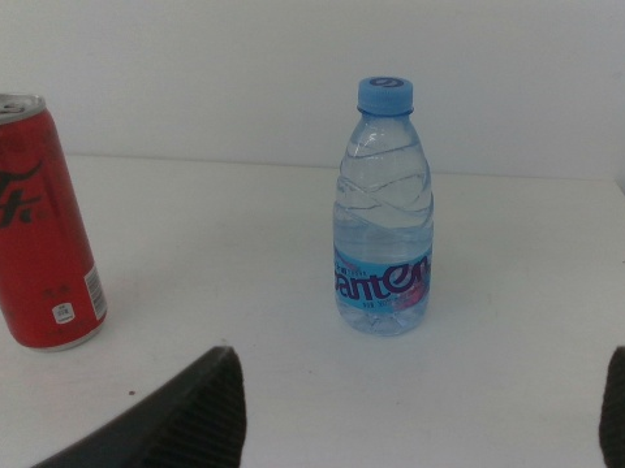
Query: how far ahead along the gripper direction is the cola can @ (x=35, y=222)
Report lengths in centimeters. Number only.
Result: 21.0
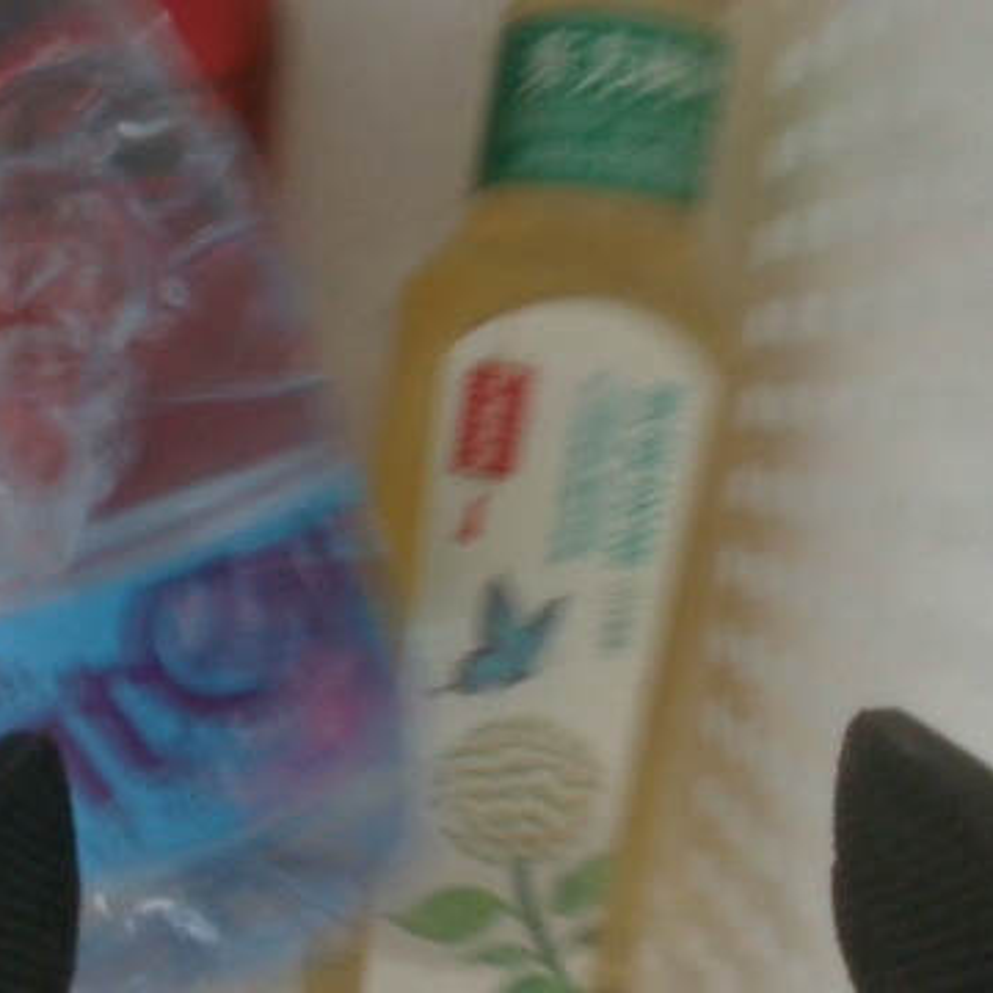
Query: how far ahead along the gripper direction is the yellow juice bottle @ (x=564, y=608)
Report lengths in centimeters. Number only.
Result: 8.5
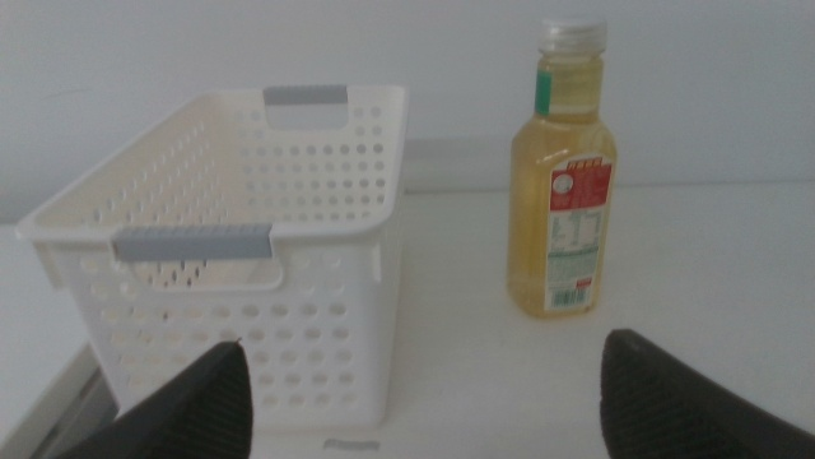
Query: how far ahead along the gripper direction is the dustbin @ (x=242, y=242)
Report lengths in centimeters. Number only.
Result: 13.3
